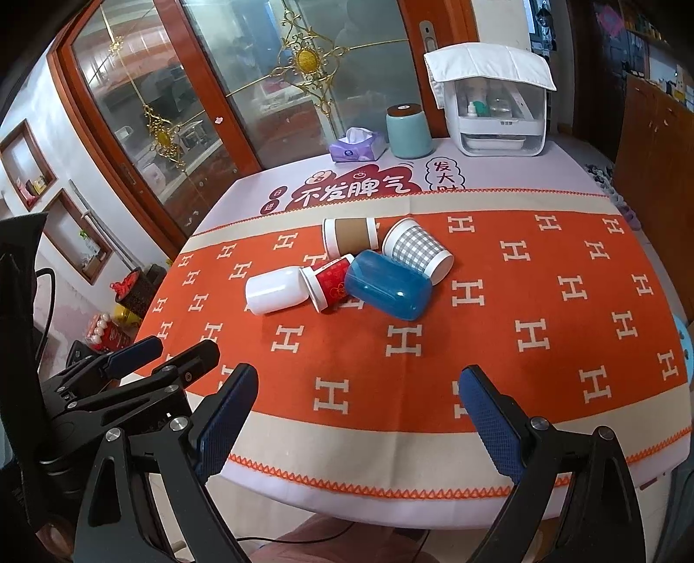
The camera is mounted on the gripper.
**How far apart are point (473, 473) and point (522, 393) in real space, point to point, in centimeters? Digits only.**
11.2

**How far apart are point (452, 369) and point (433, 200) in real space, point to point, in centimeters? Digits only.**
34.7

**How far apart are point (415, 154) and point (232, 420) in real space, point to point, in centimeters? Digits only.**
70.6

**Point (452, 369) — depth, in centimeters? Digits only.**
30.5

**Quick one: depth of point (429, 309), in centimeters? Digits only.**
36.2

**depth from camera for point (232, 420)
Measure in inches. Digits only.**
3.4

